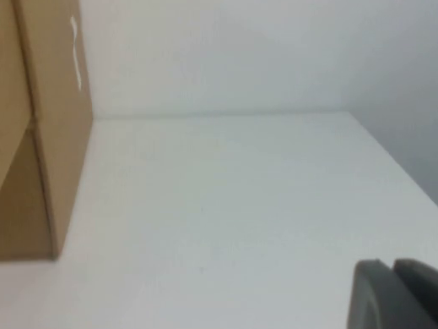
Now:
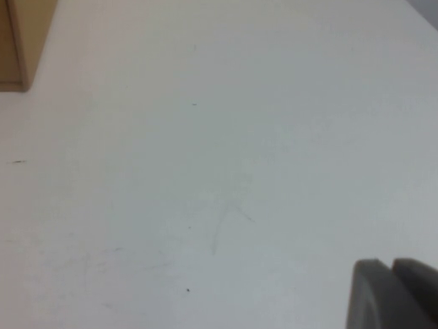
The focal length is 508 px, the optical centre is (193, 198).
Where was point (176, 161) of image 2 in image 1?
[186, 328]
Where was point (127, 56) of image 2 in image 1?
[143, 219]
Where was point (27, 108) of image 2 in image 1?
[56, 277]
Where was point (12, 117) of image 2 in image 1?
[43, 286]
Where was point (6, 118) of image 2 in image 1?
[38, 288]
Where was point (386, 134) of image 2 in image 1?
hidden
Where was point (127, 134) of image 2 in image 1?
[143, 301]
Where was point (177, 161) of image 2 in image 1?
[187, 328]
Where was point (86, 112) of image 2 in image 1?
[107, 279]
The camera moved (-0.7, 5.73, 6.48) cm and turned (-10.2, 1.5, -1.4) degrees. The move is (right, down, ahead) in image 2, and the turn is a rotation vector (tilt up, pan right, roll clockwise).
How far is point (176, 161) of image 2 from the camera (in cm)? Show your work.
In image 1: (186, 328)
Lens distortion: small
With the camera's turn undone = (186, 328) rotated by (10.2, -1.5, 1.4) degrees = (171, 235)
Disparity in y = 235 − 161 = 74 px
Pixels from centre = 235 − 198 = 37 px
Depth = (focal length × move down − pixels from centre × move ahead) / disparity = (508 × 5.73 − 37 × 6.48) / 74 = (2910.84 − 239.76) / 74 = 2671.08 / 74 = 36.1 cm
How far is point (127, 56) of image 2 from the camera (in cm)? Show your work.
In image 1: (143, 219)
Lens distortion: small
With the camera's turn undone = (143, 219) rotated by (10.2, -1.5, 1.4) degrees = (130, 127)
Disparity in y = 127 − 56 = 71 px
Pixels from centre = 127 − 198 = -71 px
Depth = (focal length × move down − pixels from centre × move ahead) / disparity = (508 × 5.73 − (-71) × 6.48) / 71 = (2910.84 − (-460.08)) / 71 = 3370.92 / 71 = 47.5 cm
